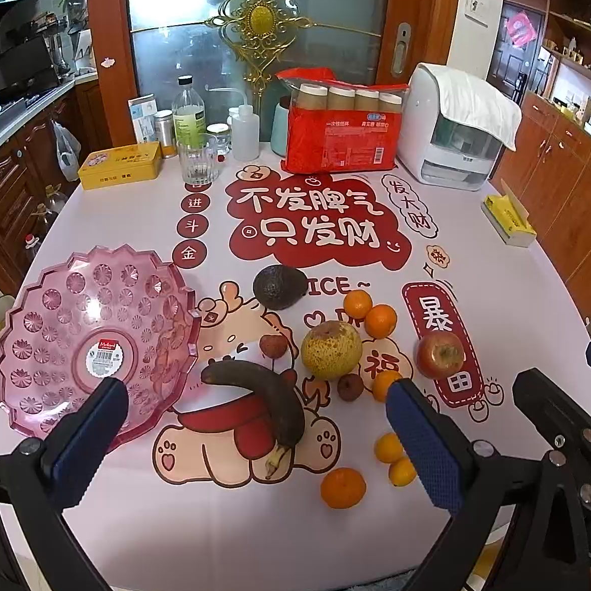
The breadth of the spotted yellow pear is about 7 centimetres.
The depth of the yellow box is 51 centimetres.
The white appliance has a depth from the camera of 50 centimetres.
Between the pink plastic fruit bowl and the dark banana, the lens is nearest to the dark banana.
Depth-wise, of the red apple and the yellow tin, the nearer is the red apple.
